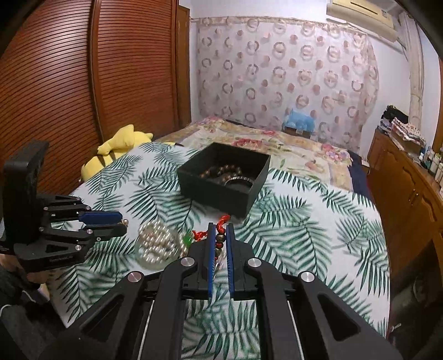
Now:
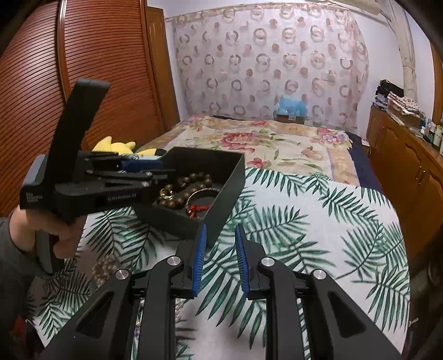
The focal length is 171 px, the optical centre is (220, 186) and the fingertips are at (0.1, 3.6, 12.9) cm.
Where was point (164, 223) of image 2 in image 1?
[211, 197]
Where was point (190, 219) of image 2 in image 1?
[238, 191]
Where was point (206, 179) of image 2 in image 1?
[238, 171]
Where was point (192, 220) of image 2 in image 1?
[240, 192]
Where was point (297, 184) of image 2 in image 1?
[304, 183]
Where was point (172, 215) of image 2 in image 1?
[224, 189]
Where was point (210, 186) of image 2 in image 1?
[241, 176]
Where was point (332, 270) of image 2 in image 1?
[329, 242]
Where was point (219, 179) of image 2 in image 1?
[250, 171]
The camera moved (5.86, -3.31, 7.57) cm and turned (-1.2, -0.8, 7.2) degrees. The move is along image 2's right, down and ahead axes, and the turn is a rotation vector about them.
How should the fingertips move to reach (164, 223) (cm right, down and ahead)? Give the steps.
In image 1: (211, 197)
Lens distortion: small
Without the rotation = (211, 197) rotated by (1.2, 0.8, -7.2) degrees = (215, 194)
Shift in x = 215 - 164 = 51 px
Pixels from centre = 215 - 220 = -5 px
Depth = (focal length * move right - pixels from centre * move ahead) / shift = (171 * 5.86 - (-5) * 7.57) / 51 = (1002.06 - (-37.85)) / 51 = 1039.91 / 51 = 20.4 cm
Right of the camera ~ -7.1 cm
Down from the camera ~ 4.7 cm
Offset = (right, down, depth) - fingertips = (-7.1, 4.7, 20.4) - (0.1, 3.6, 12.9) = (-7.2, 1.1, 7.5) cm
Would the fingertips close on that exact spot? no
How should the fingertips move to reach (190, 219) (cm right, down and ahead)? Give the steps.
In image 1: (238, 191)
Lens distortion: small
Without the rotation = (238, 191) rotated by (1.2, 0.8, -7.2) degrees = (241, 185)
Shift in x = 241 - 190 = 51 px
Pixels from centre = 241 - 220 = 21 px
Depth = (focal length * move right - pixels from centre * move ahead) / shift = (171 * 5.86 - 21 * 7.57) / 51 = (1002.06 - 158.97) / 51 = 843.09 / 51 = 16.5 cm
Right of the camera = (x - centre x) * depth / focal length = (190 - 220) * 16.5 / 171 = -2.9 cm
Down from the camera = (y - centre y) * depth / focal length = (219 - 186) * 16.5 / 171 = 3.2 cm
Offset = (right, down, depth) - fingertips = (-2.9, 3.2, 16.5) - (0.1, 3.6, 12.9) = (-3.0, -0.4, 3.6) cm
Would the fingertips close on that exact spot? no
